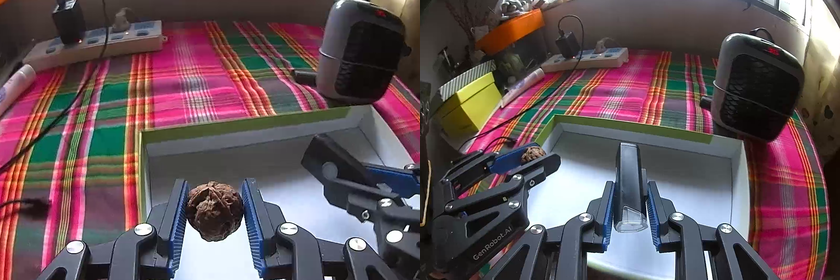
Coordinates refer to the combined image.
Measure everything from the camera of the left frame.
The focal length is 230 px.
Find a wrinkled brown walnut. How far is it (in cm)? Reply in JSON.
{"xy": [213, 214], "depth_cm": 9.5}
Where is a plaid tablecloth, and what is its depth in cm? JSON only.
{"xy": [200, 75], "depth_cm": 29.2}
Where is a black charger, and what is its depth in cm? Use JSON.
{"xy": [68, 17], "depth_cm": 26.9}
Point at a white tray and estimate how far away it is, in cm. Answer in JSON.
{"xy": [292, 130], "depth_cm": 20.8}
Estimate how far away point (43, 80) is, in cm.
28.0
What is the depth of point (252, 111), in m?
0.247
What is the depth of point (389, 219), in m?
0.076
